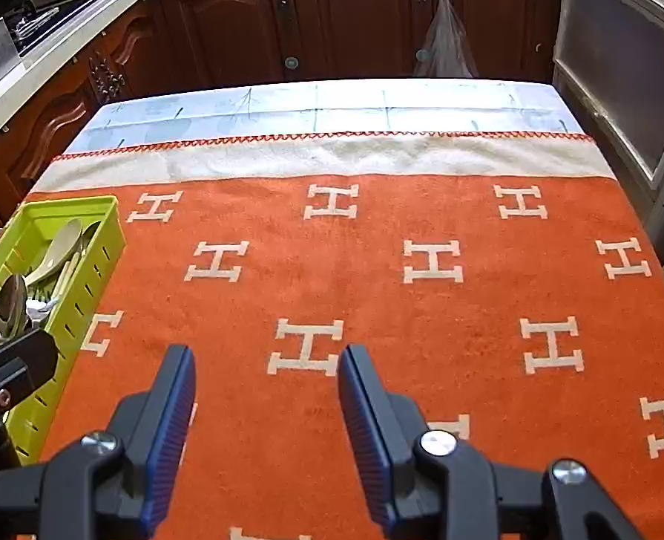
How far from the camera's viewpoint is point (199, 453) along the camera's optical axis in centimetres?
25.9

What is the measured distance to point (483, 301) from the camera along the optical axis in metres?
0.322

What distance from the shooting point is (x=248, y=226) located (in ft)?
1.283

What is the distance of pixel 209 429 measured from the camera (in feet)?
0.887

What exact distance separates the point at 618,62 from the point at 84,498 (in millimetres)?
1082

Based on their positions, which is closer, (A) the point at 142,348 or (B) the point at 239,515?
(B) the point at 239,515

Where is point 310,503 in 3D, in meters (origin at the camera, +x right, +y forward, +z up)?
(-0.008, 0.237, -0.134)

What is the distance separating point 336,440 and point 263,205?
228 mm

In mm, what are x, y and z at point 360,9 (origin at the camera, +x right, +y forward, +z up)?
(93, 1039, 670)

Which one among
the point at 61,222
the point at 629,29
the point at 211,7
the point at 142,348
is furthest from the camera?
the point at 211,7

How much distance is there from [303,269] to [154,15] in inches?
39.08

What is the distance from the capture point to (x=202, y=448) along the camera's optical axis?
0.857 ft

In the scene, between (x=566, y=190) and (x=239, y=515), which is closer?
(x=239, y=515)

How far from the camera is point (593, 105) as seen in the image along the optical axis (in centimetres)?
89.4

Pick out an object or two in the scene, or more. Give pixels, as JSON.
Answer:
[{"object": "orange blanket", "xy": [418, 390]}]

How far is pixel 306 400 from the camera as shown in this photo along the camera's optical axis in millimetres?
282

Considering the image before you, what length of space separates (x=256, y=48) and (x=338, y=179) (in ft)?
2.924

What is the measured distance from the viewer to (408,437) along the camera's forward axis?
0.088 meters
